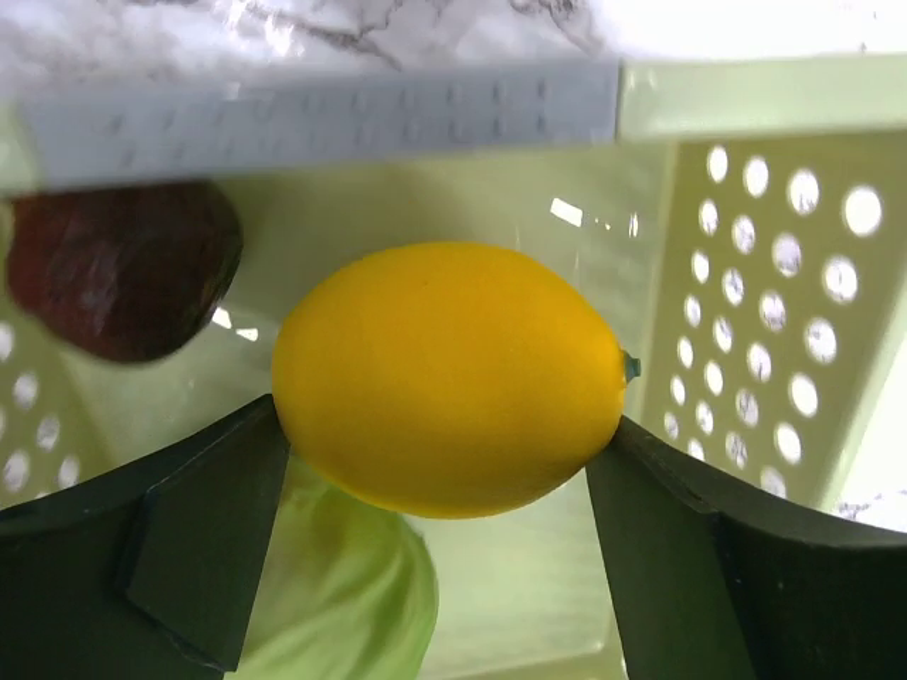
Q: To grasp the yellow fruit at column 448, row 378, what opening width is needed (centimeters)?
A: 8
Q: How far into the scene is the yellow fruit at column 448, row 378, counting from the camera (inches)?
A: 4
